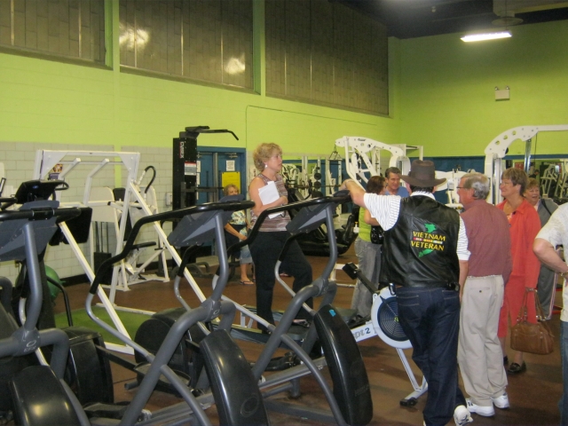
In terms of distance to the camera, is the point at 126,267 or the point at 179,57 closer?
the point at 126,267

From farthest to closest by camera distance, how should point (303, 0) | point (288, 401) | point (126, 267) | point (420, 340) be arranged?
point (303, 0) > point (126, 267) > point (288, 401) > point (420, 340)

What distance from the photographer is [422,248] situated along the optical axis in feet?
10.1

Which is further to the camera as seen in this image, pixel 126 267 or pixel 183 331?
pixel 126 267

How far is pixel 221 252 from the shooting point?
2693mm

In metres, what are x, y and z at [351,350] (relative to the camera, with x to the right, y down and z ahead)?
(0.37, 0.75, 3.14)

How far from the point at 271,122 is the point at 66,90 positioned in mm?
4739

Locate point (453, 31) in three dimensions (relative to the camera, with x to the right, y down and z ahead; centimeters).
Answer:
(479, -512, 1630)

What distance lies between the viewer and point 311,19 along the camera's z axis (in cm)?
1341

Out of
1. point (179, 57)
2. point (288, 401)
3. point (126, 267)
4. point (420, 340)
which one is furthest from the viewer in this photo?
point (179, 57)

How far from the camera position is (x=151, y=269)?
31.2ft

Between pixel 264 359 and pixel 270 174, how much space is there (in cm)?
183

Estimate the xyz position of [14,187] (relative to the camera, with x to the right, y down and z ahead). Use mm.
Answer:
(-3524, -331, 7559)

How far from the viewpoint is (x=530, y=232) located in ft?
14.3

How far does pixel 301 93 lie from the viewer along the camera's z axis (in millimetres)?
13164

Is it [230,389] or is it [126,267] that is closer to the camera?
[230,389]

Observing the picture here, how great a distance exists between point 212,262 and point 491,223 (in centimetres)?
713

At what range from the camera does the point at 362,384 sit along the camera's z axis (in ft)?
10.3

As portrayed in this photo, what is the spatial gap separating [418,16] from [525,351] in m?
13.8

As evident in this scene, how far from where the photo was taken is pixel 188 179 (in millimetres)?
9133

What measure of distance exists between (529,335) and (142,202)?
3683mm

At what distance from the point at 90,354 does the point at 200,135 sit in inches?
281

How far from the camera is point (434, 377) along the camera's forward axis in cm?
309
